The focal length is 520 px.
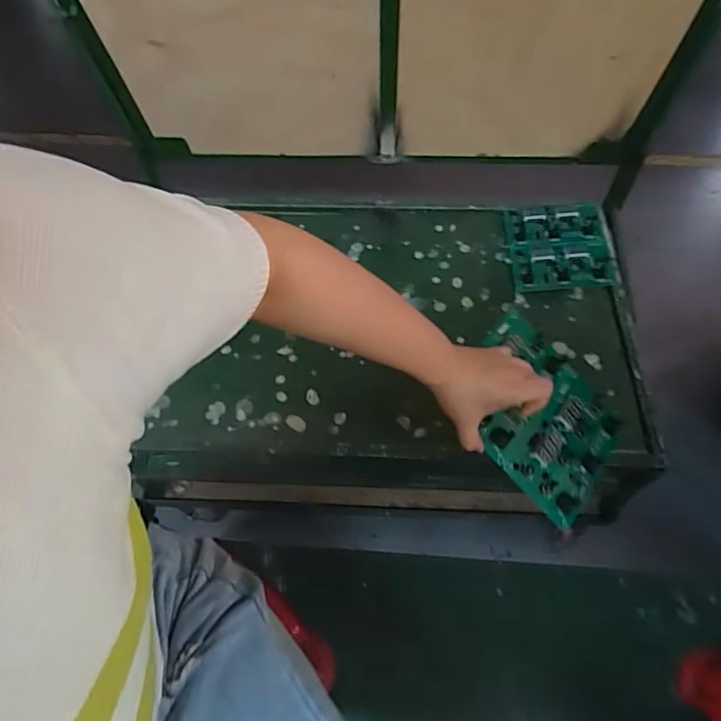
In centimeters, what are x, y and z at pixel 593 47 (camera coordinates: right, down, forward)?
(32.4, -43.4, 72.8)

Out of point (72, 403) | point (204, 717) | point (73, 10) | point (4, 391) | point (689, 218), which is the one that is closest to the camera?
point (4, 391)

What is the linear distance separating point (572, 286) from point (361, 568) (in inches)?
25.99

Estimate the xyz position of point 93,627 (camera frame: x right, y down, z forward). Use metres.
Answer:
(-0.100, 0.100, 0.193)

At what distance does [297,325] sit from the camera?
16.52 inches

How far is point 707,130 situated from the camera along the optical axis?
1.816 meters

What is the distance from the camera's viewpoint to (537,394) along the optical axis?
19.93 inches

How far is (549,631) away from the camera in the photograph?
949 millimetres

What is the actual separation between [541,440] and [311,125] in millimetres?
625

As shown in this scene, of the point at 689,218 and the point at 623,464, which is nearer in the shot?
the point at 623,464

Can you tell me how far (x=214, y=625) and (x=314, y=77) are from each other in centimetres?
73.5

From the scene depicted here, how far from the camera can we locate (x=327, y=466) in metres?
0.858

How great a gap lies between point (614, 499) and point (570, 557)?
0.601ft

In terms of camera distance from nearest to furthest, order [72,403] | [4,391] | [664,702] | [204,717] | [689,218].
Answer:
[4,391] → [72,403] → [204,717] → [664,702] → [689,218]

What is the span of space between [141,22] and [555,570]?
3.695ft

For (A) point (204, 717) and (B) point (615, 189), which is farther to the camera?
(B) point (615, 189)

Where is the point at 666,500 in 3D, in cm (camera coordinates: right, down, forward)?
(64.6, 29.6, 107.9)

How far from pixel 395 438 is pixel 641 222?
111.2cm

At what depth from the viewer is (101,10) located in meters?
0.699

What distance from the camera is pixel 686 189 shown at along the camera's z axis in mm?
1559

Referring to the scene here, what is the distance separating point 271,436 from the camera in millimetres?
786

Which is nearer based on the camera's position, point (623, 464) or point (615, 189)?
point (623, 464)

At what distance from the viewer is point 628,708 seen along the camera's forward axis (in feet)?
2.974
